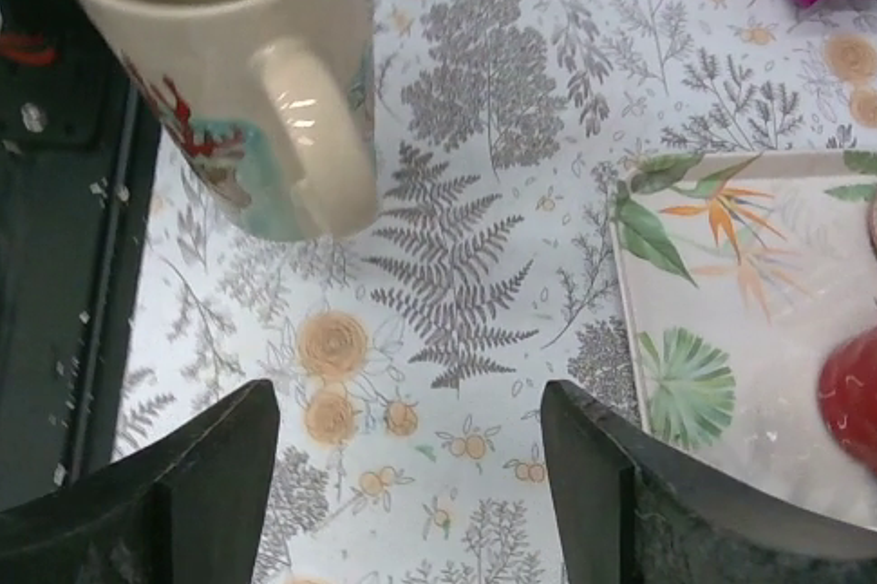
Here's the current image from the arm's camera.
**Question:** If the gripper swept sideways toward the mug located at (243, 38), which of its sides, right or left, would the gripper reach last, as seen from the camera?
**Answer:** left

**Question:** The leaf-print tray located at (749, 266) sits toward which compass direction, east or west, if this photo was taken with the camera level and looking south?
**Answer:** west

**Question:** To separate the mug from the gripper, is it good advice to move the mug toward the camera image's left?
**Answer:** yes

